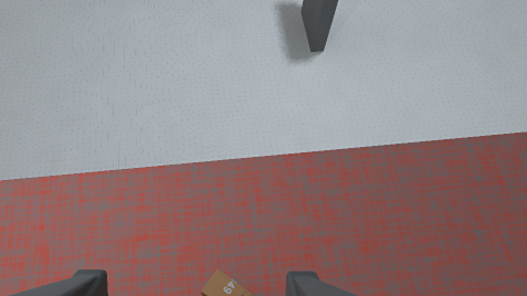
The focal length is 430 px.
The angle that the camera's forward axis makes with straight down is 30°.
